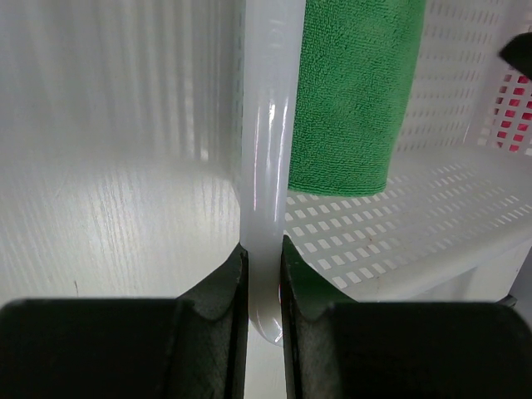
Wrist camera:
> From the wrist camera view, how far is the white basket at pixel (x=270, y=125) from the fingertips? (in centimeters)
6.8
